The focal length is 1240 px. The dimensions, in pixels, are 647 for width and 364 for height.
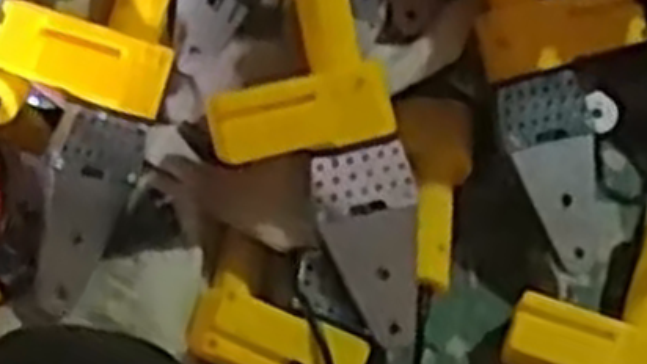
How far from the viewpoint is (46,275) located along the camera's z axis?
79.3 centimetres

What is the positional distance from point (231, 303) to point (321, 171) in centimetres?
10.3

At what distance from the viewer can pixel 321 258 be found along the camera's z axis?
0.817m

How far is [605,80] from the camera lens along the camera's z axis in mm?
954

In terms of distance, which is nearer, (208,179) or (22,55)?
(22,55)

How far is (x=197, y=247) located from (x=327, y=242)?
8.6cm

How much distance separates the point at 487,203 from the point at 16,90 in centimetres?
34.0

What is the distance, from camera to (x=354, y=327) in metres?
0.818

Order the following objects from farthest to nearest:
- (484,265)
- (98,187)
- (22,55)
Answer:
1. (484,265)
2. (98,187)
3. (22,55)

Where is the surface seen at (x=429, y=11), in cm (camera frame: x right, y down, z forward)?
(7.4, -11.9, 87.2)

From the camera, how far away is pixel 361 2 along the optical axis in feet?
2.703

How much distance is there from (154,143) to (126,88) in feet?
0.240

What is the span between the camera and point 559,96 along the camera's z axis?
2.824 feet

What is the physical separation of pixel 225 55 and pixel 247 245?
5.15 inches

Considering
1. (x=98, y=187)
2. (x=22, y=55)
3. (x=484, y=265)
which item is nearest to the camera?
(x=22, y=55)

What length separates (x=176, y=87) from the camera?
0.835 m

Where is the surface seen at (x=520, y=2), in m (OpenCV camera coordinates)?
(0.131, -0.120, 0.839)

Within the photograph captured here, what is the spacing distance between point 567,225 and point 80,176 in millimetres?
332

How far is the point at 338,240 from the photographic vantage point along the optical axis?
0.814m

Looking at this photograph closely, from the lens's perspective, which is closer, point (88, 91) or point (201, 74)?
point (88, 91)

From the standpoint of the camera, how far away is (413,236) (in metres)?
0.822

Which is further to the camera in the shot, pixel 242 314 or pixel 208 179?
pixel 208 179

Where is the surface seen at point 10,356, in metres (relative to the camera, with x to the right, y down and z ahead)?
(-0.117, 0.066, 0.458)
